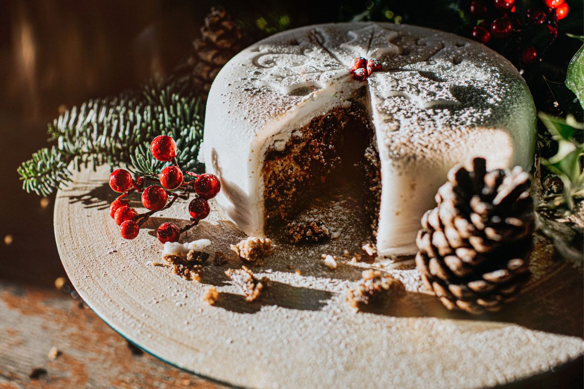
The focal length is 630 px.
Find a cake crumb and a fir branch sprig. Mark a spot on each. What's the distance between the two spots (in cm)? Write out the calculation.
Cake crumb: pixel (373, 289), depth ≈ 30.0 cm
Fir branch sprig: pixel (119, 135), depth ≈ 39.5 cm
Difference in the image plane ≈ 16.8 cm
Depth difference = 39.5 − 30.0 = 9.5 cm
Total distance = √(difference in the image plane² + depth difference²) = √(16.8² + 9.5²) = 19.3 cm
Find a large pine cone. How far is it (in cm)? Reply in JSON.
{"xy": [477, 237], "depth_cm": 27.4}
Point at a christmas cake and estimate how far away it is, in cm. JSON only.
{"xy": [360, 122], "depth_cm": 37.2}
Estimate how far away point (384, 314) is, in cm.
29.7
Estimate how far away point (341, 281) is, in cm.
31.8
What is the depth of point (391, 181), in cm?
30.6
